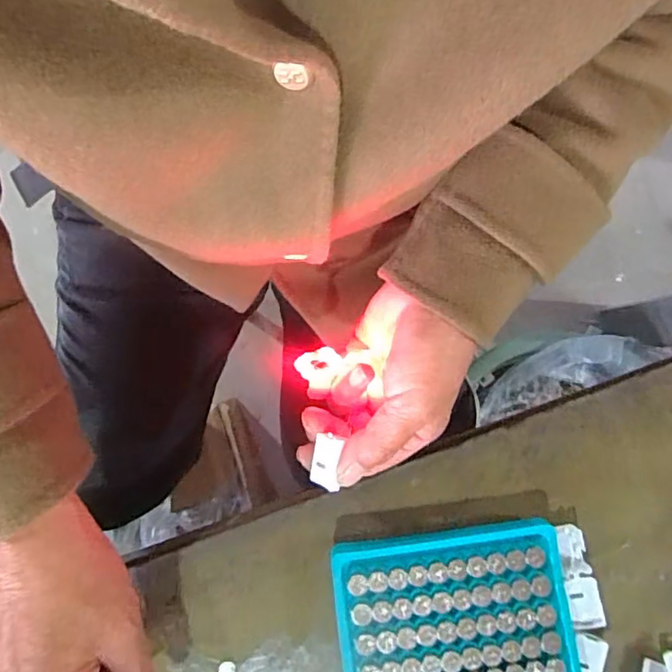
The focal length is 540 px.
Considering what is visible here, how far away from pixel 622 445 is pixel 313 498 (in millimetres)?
195

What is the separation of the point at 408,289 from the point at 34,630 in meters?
0.237

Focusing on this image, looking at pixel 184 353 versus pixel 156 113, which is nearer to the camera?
pixel 156 113

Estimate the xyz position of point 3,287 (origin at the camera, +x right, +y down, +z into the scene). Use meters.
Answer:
(-0.181, -0.027, 0.283)

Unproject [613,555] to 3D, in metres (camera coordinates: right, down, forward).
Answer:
(0.168, 0.130, 0.356)

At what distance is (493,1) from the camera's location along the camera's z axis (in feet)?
0.564

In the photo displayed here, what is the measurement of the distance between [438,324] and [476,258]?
40mm

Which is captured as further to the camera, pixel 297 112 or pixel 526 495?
pixel 526 495

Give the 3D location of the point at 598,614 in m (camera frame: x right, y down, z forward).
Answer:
(0.150, 0.157, 0.342)

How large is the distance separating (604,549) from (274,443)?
695 millimetres

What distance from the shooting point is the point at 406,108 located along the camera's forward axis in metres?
0.204

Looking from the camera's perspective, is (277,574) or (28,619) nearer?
(28,619)

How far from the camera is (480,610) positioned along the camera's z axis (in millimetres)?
331

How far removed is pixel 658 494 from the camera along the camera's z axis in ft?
1.169

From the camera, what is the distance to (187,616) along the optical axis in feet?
1.114

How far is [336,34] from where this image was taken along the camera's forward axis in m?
0.185

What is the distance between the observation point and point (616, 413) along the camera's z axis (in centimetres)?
35.6

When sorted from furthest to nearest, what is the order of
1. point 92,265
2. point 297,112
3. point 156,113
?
point 92,265 → point 297,112 → point 156,113

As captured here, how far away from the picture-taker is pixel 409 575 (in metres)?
0.328

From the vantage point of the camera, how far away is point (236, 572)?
34.1 centimetres

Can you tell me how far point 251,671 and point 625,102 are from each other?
375 millimetres

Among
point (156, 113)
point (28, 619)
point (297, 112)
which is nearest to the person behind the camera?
point (156, 113)

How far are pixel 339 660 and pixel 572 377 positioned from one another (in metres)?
0.694
